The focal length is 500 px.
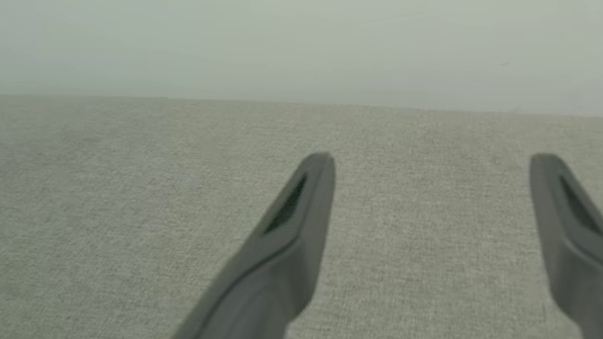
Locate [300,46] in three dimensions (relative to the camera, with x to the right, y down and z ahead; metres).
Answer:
(0.000, -0.158, 0.639)

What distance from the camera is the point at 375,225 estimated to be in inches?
12.33

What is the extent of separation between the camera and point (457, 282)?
0.263m

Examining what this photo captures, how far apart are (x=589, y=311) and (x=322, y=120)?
15.24 inches

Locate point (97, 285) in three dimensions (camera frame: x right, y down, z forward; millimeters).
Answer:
(-111, 65, 315)

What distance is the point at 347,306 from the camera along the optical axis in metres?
0.266

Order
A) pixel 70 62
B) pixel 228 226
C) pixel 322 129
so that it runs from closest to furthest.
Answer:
pixel 228 226 → pixel 322 129 → pixel 70 62

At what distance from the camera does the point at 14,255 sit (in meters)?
0.349

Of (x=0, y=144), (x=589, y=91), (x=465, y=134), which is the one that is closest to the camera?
(x=465, y=134)

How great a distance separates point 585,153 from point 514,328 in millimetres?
185

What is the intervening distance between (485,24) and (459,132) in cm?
21.7

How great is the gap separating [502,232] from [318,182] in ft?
0.743

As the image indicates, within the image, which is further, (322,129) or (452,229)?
(322,129)

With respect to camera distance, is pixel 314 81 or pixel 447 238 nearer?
pixel 447 238

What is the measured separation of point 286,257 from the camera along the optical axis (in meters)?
0.084

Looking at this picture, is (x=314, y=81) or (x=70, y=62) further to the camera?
(x=70, y=62)

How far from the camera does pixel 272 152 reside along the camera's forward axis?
0.410 m

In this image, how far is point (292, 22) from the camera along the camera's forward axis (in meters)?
0.626

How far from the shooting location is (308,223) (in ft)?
0.300

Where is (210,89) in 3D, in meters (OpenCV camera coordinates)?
(-0.119, -0.111, 0.718)

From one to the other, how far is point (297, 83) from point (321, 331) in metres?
0.458

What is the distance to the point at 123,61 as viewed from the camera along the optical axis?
0.739 metres

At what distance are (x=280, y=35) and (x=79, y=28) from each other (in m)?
0.281
